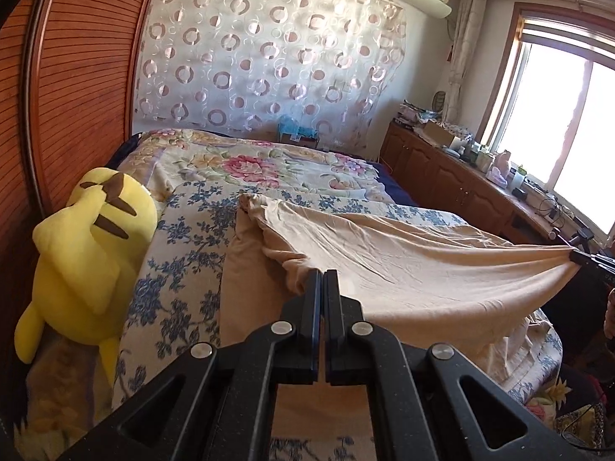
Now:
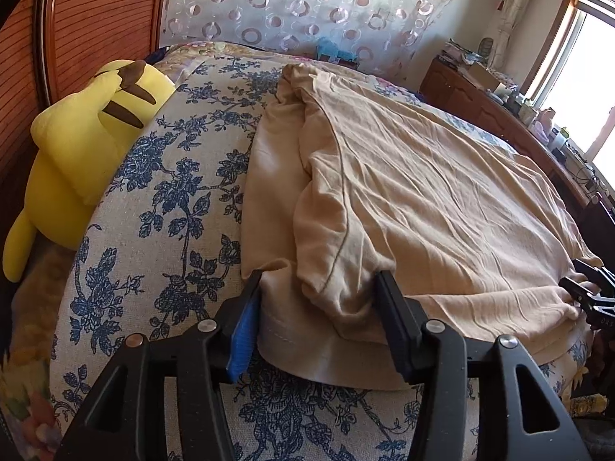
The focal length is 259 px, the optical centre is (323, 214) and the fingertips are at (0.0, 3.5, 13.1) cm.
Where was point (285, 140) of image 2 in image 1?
[246, 278]
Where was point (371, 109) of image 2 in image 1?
[310, 231]
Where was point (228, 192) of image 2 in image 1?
[210, 326]
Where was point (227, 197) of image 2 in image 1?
[209, 329]
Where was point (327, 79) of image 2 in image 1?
[275, 207]
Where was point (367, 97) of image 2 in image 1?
[308, 218]
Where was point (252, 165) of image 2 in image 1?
[223, 304]
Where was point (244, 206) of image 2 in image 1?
[221, 335]
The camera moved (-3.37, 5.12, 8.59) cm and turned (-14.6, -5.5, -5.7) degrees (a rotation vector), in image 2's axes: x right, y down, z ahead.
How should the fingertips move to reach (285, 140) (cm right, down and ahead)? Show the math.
In image 1: (246, 278)
Lens distortion: too large to triangulate
Depth by eye ≈ 19.1 cm
Right of the camera ≈ -3.0 cm
Down from the camera ≈ -5.7 cm
Offset = (right, down, depth) - fingertips = (-3.0, -5.7, 19.1) - (0.0, 3.5, 13.1) = (-3.0, -9.2, 6.0) cm
Is that point where the fingertips would close? no
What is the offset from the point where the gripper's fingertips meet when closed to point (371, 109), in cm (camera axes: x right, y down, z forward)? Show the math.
In image 1: (310, 231)
Lens distortion: too large to triangulate
Depth by eye ≈ 25.6 cm
Right of the camera ≈ 5.1 cm
Down from the camera ≈ -11.2 cm
Offset = (right, down, depth) - fingertips = (5.1, -11.2, 25.6) - (0.0, 3.5, 13.1) = (5.1, -14.7, 12.5) cm
Is that point where the fingertips would close? no
